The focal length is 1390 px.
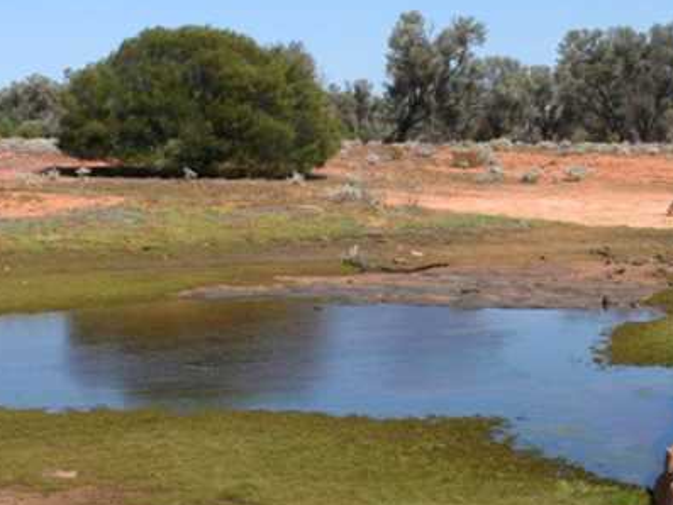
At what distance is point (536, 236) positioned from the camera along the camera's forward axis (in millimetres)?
36009

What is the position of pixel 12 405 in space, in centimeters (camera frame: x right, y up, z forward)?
(-383, -182, 1627)

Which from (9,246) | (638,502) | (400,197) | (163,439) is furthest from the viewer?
(400,197)

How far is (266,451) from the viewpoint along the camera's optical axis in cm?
1369

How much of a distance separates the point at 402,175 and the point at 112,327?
29.5 metres

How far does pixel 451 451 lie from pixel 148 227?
20.9 metres

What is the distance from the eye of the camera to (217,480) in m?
12.5

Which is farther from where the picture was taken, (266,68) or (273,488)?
(266,68)

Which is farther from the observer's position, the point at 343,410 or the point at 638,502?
the point at 343,410

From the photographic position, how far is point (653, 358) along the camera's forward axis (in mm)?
19346

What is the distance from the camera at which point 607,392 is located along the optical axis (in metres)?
17.2

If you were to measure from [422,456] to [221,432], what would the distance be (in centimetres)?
223

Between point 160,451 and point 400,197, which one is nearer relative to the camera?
point 160,451

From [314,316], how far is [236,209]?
14478 mm

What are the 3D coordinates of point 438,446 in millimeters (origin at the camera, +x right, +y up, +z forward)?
(1004, -1932, 14040)

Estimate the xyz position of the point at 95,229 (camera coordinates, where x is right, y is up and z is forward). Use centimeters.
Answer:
(-573, 55, 3292)

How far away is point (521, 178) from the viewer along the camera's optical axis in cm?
5084

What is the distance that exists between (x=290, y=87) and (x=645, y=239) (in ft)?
53.7

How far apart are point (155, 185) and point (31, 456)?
2793cm

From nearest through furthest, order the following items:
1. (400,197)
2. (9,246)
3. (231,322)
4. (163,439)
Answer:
(163,439)
(231,322)
(9,246)
(400,197)

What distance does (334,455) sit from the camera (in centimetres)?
1362

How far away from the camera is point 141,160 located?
45475 mm

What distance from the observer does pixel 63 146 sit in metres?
47.6
